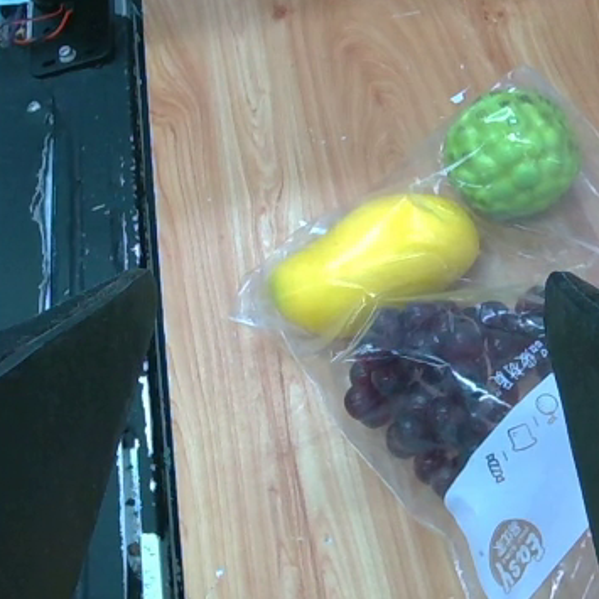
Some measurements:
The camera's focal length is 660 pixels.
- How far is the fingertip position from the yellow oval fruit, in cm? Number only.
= 20.2
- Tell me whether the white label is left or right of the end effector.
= right
